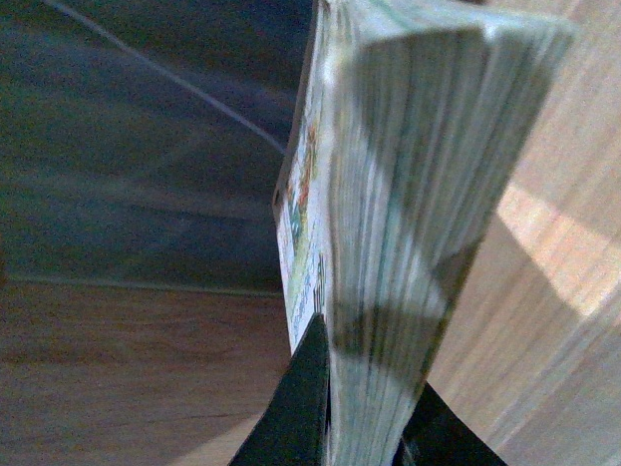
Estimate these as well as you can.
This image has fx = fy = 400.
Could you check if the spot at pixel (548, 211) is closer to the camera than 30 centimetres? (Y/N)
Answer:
Y
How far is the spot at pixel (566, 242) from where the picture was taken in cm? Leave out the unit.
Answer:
17.7
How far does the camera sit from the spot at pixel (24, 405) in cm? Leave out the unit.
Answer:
31.1
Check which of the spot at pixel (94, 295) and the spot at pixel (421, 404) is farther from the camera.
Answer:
spot at pixel (94, 295)
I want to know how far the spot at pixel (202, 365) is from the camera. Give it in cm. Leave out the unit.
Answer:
39.5
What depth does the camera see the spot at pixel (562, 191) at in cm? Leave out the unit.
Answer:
18.2
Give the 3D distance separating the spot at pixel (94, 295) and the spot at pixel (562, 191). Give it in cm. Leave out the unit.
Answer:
44.1
